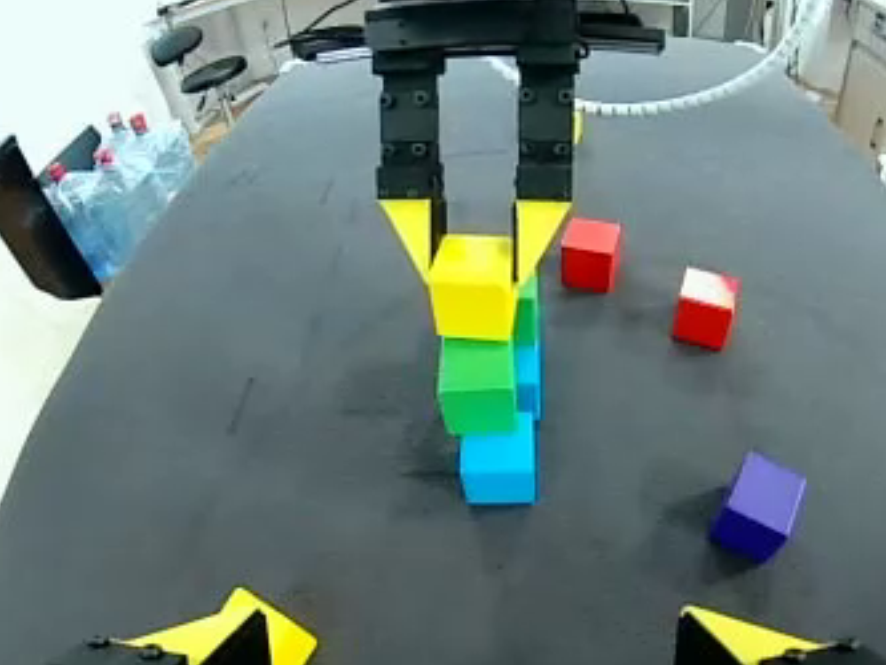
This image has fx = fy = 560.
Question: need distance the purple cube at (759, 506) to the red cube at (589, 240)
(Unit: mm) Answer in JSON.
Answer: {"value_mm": 180}

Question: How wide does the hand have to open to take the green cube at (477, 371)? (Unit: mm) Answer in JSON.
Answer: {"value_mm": 30}

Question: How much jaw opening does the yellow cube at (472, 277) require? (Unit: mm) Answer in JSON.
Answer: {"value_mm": 31}

